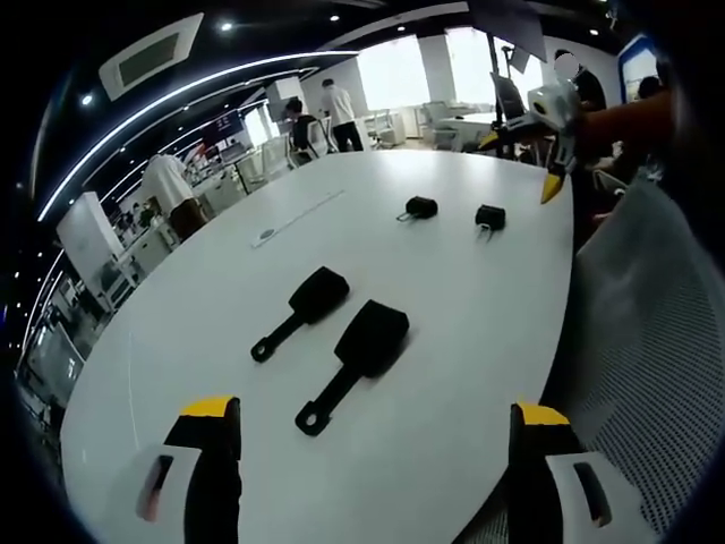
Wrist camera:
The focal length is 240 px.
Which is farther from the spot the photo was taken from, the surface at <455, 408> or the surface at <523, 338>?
The surface at <523, 338>.
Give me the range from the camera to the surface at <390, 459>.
0.173 m.
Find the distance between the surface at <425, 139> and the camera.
3.728 m.
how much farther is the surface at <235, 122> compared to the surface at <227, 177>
1.214 m.
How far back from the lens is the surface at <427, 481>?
0.152 m.
